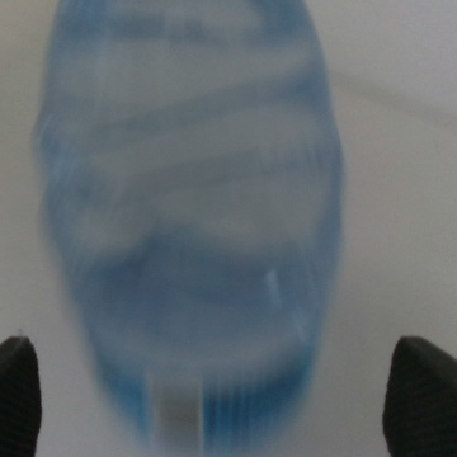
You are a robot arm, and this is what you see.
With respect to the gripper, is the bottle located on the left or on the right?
Right, that's it.
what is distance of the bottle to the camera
I'd say 22.4 centimetres.
